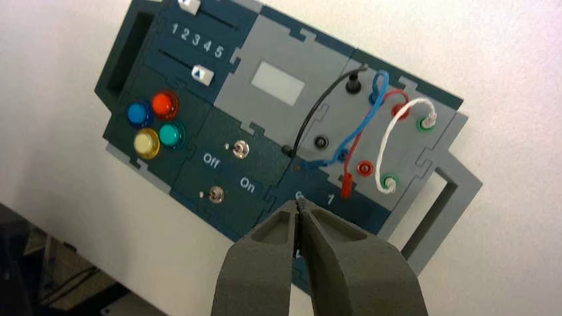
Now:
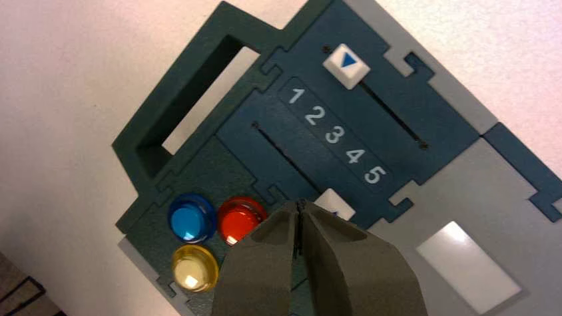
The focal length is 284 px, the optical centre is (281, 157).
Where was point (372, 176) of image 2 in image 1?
[218, 53]
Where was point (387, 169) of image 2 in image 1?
[223, 46]
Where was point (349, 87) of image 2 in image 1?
[193, 12]
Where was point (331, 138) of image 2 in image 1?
[195, 42]
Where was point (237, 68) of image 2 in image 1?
hidden
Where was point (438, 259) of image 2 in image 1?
[261, 83]
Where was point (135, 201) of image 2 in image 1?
[110, 118]
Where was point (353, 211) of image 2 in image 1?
[213, 74]
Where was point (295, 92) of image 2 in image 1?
[174, 26]
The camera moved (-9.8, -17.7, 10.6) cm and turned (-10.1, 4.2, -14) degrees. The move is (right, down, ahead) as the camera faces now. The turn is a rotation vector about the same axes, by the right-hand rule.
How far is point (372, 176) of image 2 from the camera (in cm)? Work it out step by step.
Match in image 1: (218, 53)
Lens distortion: small
Without the rotation = (218, 53) rotated by (10.1, -4.2, 14) degrees = (226, -27)
Shift in y = -27 - 176 = -203 px
Pixels from centre = -27 - 157 = -184 px
Depth = (focal length · move down - pixels from centre · move ahead) / shift = (284 · (-17.7) - (-184) · 10.6) / (-203) = (-5026.8 - (-1950.4)) / (-203) = -3076.4 / (-203) = 15.2 cm
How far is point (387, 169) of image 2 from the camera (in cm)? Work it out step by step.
Match in image 1: (223, 46)
Lens distortion: small
Without the rotation = (223, 46) rotated by (10.1, -4.2, 14) degrees = (233, -34)
Shift in y = -34 - 169 = -203 px
Pixels from centre = -34 - 157 = -191 px
Depth = (focal length · move down - pixels from centre · move ahead) / shift = (284 · (-17.7) - (-191) · 10.6) / (-203) = (-5026.8 - (-2024.6)) / (-203) = -3002.2 / (-203) = 14.8 cm
